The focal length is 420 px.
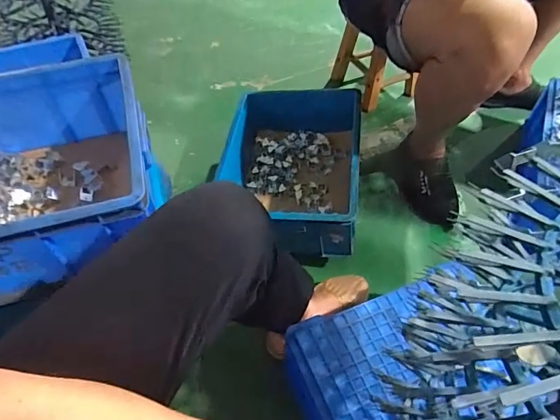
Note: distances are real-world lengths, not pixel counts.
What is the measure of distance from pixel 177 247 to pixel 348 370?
345mm

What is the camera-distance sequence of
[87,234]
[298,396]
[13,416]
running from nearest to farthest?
[13,416] < [87,234] < [298,396]

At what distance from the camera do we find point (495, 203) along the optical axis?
1.048ft

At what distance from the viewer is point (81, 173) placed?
67.6 centimetres

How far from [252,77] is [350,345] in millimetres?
906

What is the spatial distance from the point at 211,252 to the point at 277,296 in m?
0.24

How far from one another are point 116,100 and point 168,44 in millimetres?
892

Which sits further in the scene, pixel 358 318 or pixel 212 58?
pixel 212 58

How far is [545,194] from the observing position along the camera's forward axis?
0.32 meters

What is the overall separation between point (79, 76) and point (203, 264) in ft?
1.32

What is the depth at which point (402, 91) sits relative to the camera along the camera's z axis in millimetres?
1182

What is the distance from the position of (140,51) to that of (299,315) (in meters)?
1.14

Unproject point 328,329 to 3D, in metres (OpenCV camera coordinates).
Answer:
(0.076, 0.188, 0.652)

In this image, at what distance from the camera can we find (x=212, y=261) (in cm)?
41.6

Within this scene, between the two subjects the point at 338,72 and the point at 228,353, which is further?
the point at 338,72

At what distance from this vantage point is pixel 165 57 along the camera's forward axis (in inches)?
55.74

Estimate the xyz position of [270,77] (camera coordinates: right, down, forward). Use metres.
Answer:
(-0.028, -0.410, 1.285)

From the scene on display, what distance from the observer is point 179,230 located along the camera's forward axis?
0.43 m

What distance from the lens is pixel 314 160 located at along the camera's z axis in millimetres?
1041

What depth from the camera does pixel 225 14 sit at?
142.7 cm

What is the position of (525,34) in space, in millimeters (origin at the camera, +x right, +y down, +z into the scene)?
(341, -244, 578)

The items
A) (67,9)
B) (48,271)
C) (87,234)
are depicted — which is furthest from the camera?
(67,9)

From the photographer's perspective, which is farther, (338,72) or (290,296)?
(338,72)
